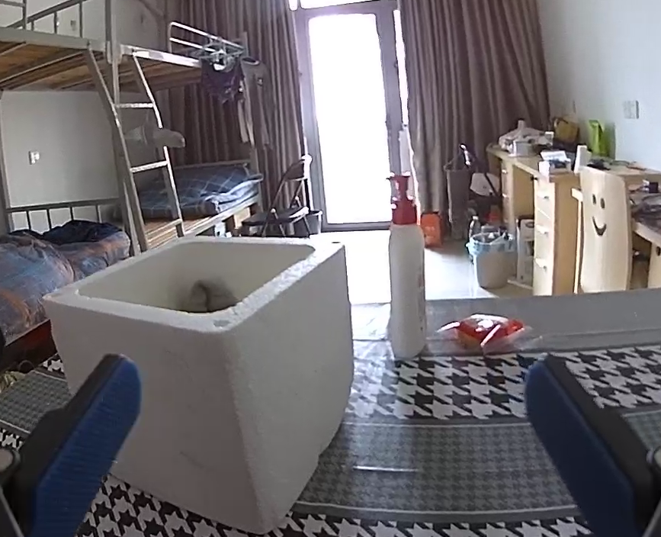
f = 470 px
From where this photo was taken, how far away is the surface at [570, 231]? Answer in m. 1.73m
From where this photo was taken, how far away is the surface at [130, 221]? Answer in m. 1.99m
From where this photo was taken, how far away is the surface at [155, 65]? Answer in m. 2.43m
From where this photo was taken, how far away is the surface at [33, 296]? Answer in m. 1.27m
From where this photo was taken, how far away is the surface at [525, 110]? Answer in m. 3.41m
